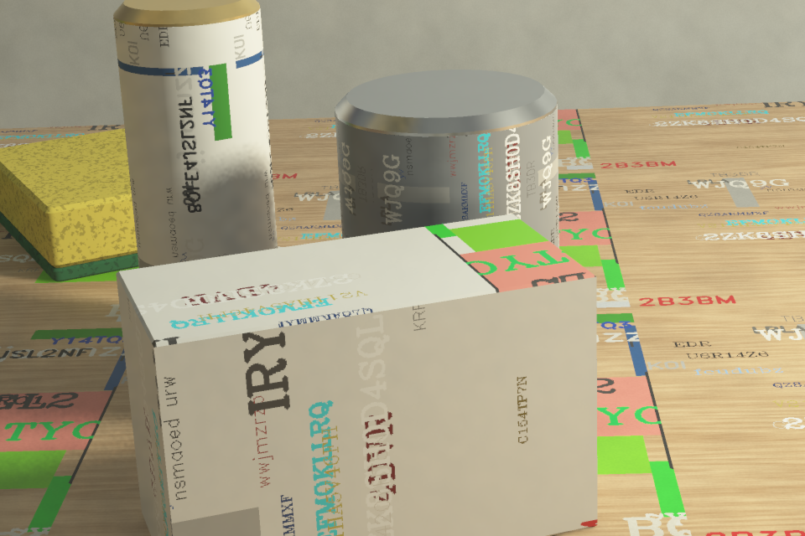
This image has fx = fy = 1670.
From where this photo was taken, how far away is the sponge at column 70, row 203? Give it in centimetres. Approx. 71.6 centimetres
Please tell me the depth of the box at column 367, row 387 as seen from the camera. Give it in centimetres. Approx. 45.9 centimetres
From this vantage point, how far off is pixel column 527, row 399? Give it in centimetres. Approx. 47.6 centimetres
